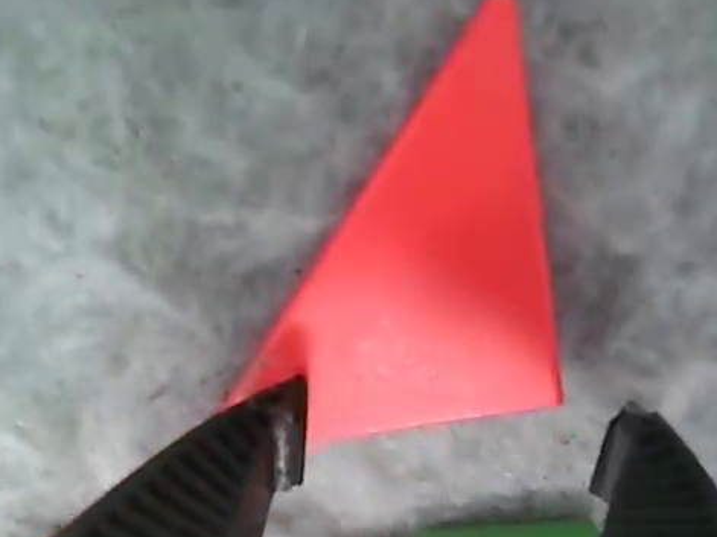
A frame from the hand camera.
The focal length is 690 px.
**Question:** The spot at (x=518, y=305) vs the spot at (x=22, y=521), which is nearer the lens?
**Answer:** spot at (x=518, y=305)

**Question:** Estimate depth: the spot at (x=291, y=0). Report lengths in centimetres. No need to be exact.
**Answer:** 10

**Question:** Please report the distance between the lens and the red triangle @ (x=437, y=301). Report lengths in centimetres. No need to be exact.
**Answer:** 11

**Question:** Please tell me the depth of the spot at (x=305, y=486) as seen from the camera. Report lengths in centimetres. No need to be exact.
**Answer:** 14

**Question:** Is the spot at (x=259, y=463) nearer than 20 cm to the camera or not?
**Answer:** yep

**Question:** camera to the spot at (x=666, y=148) distance pls
Report lengths in centimetres. No need to be exact.
**Answer:** 11

